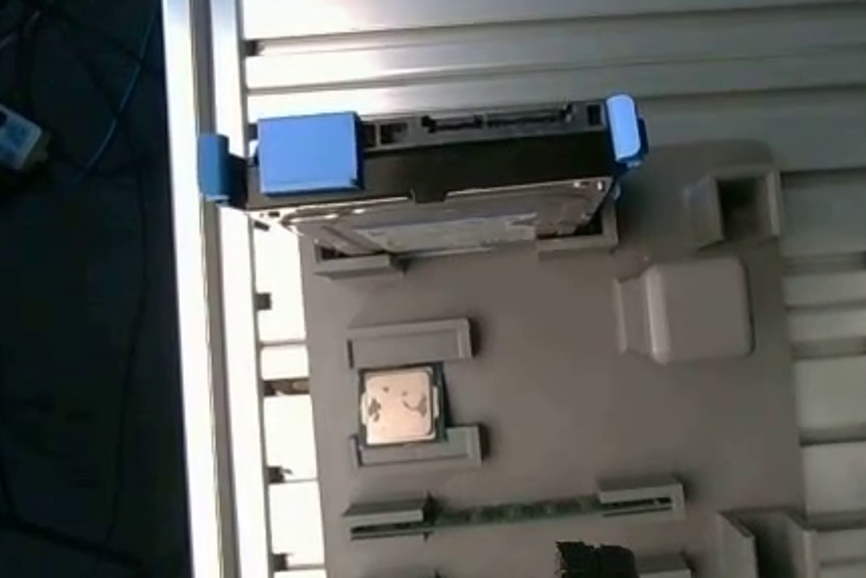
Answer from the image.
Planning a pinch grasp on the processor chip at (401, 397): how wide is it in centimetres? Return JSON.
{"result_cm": 3.3}
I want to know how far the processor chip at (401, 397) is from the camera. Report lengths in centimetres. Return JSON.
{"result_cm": 35.0}
